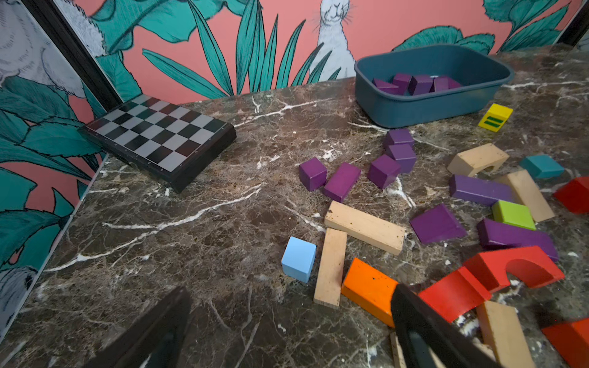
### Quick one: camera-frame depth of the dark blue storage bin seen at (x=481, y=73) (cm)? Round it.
39

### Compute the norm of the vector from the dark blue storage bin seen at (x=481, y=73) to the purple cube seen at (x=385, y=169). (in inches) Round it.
13

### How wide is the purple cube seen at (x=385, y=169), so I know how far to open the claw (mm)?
39

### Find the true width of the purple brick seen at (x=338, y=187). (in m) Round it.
0.03

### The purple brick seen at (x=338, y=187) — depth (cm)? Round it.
28

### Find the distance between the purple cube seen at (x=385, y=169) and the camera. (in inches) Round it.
11

